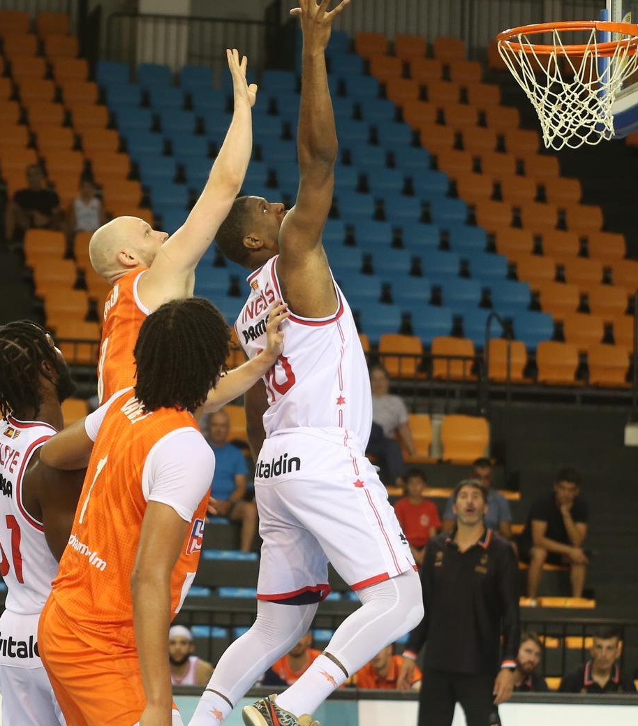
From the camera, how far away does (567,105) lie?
23.5 ft

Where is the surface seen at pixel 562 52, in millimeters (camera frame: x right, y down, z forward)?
(1167, -1482, 7026)

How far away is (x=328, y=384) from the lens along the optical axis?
540 centimetres

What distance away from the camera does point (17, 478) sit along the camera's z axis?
4965 mm

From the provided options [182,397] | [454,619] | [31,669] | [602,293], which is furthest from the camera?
[602,293]

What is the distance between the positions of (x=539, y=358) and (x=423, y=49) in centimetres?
791

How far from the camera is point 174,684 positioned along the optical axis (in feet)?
31.2

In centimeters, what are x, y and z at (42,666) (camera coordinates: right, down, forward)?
(-89, 98, 479)

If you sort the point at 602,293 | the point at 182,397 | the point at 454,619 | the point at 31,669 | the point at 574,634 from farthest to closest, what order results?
the point at 602,293, the point at 574,634, the point at 454,619, the point at 31,669, the point at 182,397

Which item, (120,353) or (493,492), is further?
(493,492)

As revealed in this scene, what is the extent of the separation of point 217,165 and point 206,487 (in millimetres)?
1483

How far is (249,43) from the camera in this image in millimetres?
22860

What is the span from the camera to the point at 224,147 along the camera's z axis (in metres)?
5.22

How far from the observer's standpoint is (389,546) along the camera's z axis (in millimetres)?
5221

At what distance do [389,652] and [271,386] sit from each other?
5.58 meters

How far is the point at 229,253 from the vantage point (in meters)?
5.83

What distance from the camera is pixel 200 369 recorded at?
13.8 feet

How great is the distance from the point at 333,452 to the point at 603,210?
15.7 m

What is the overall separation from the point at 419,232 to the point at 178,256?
43.2ft

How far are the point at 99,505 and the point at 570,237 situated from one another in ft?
49.9

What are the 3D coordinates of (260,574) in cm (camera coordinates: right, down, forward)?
(-22, 79, 552)

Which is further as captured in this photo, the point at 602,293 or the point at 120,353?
the point at 602,293

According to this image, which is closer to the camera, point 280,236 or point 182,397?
point 182,397
